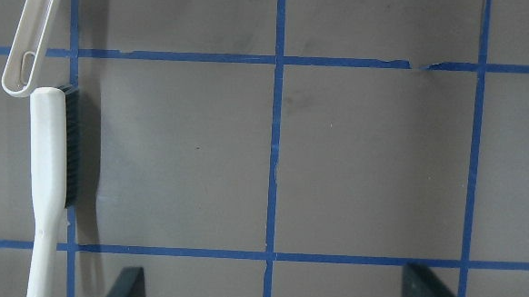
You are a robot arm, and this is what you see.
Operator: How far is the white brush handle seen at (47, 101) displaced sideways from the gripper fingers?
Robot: 22 centimetres to the left
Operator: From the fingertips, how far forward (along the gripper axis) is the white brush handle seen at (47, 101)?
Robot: approx. 29 centimetres
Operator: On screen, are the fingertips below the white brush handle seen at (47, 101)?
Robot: yes
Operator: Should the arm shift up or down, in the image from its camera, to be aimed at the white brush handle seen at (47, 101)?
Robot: up
